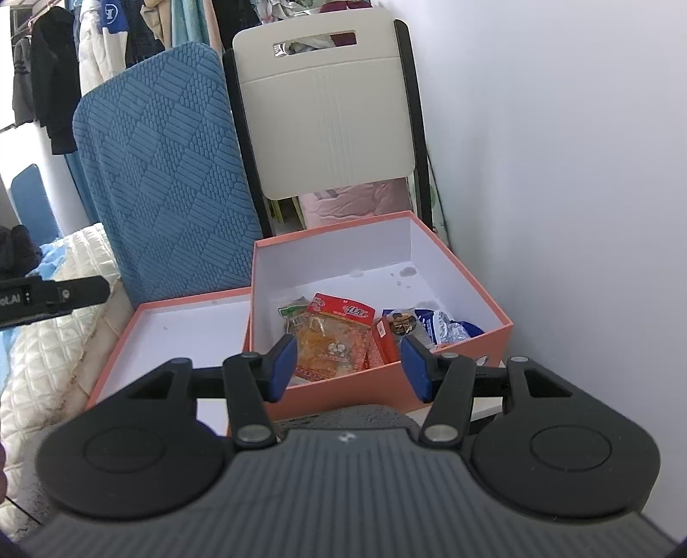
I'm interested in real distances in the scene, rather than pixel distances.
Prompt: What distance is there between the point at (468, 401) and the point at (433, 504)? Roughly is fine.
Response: 34 millimetres

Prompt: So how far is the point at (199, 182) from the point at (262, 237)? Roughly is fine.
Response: 150 millimetres

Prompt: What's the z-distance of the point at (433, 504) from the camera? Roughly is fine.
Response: 38 millimetres

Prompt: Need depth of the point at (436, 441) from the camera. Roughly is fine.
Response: 54 millimetres

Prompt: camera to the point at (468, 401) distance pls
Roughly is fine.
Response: 68 millimetres

